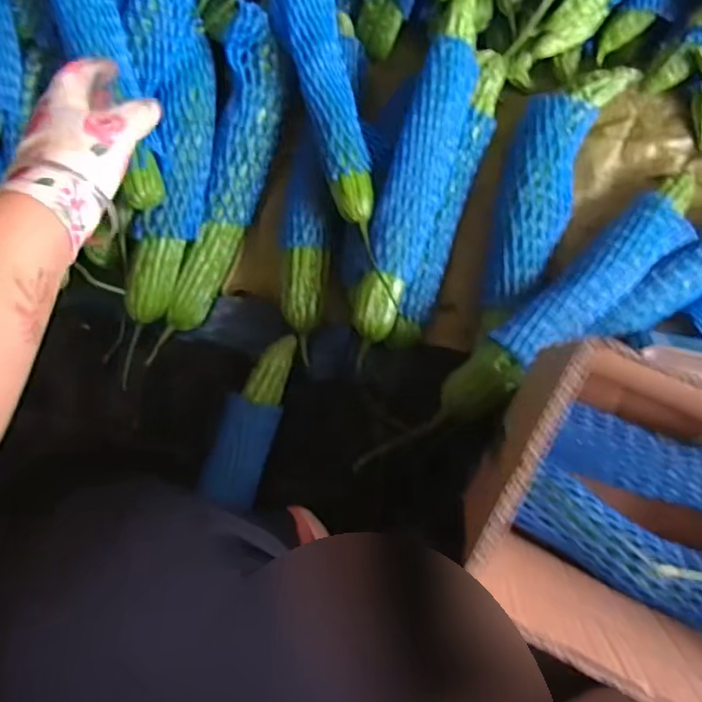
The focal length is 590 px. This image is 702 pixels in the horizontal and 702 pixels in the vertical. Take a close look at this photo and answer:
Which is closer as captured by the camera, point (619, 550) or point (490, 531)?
point (490, 531)

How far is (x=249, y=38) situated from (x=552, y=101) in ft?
1.028

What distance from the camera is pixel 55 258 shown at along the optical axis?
0.343 meters

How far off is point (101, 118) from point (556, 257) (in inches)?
17.53

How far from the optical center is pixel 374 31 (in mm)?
626

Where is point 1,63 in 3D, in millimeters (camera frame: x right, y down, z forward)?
(-331, -275, 577)

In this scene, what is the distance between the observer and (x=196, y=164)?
616mm

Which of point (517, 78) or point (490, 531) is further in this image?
point (517, 78)

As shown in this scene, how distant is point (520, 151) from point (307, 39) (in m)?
0.240

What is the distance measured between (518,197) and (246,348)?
0.346 metres

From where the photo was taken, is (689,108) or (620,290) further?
(689,108)

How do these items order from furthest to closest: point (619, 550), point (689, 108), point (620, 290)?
point (689, 108)
point (620, 290)
point (619, 550)

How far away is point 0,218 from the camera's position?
318 millimetres

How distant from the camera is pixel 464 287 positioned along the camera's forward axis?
0.634 meters

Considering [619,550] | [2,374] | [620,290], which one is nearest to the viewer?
[2,374]

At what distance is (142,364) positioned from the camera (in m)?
0.649

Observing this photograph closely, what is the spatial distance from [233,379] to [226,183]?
22.2 cm

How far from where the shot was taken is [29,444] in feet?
2.163

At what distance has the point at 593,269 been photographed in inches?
21.27

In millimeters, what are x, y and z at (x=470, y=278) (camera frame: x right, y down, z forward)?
(132, -81, 632)

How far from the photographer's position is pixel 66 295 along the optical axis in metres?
0.703

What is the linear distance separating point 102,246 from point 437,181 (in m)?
0.360

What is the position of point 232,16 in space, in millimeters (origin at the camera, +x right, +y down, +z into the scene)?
(-117, -333, 582)
